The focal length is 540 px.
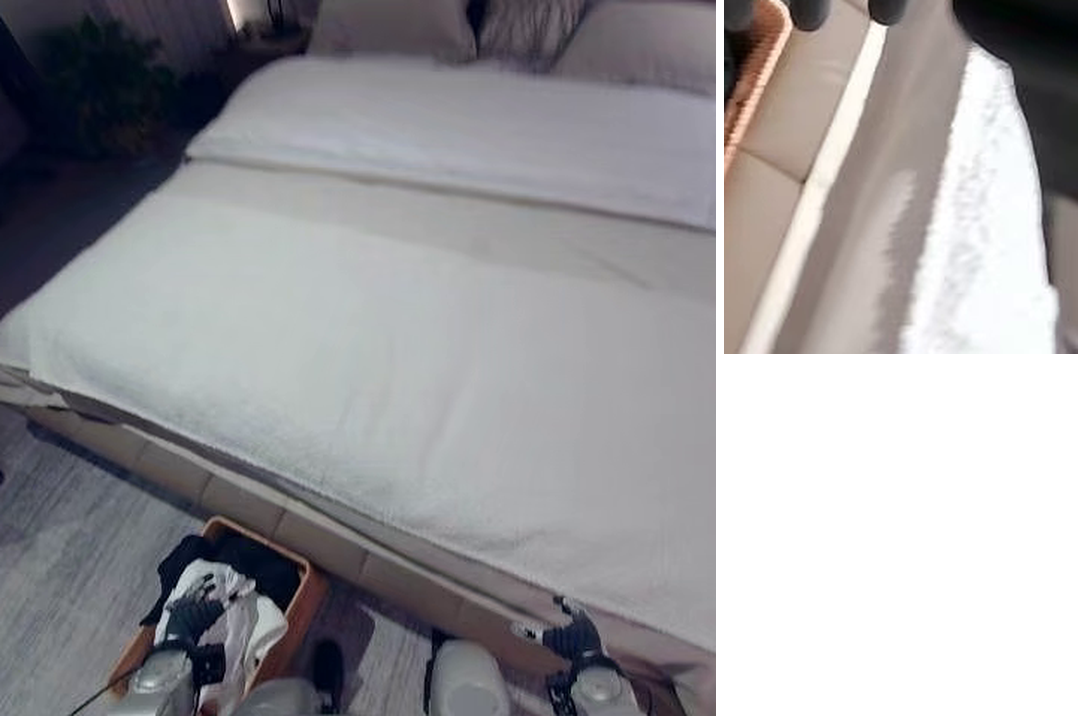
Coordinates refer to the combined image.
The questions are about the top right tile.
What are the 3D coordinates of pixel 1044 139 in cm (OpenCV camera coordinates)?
(2.0, -0.6, 8.6)

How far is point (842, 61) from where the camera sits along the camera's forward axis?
578 mm

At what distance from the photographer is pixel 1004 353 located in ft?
1.238

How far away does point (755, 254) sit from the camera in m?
0.468

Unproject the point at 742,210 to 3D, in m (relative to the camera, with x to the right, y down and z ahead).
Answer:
(-0.144, 0.031, 0.478)

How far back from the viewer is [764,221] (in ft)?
1.579

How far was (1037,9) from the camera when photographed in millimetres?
68

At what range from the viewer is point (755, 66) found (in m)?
0.533

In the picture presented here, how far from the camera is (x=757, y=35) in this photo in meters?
0.545

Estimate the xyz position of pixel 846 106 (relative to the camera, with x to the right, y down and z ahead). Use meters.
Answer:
(-0.057, -0.072, 0.555)

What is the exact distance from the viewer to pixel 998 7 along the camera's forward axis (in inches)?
2.81

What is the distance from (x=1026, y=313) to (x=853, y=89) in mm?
286

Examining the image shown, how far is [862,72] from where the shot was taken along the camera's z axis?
1.896 feet
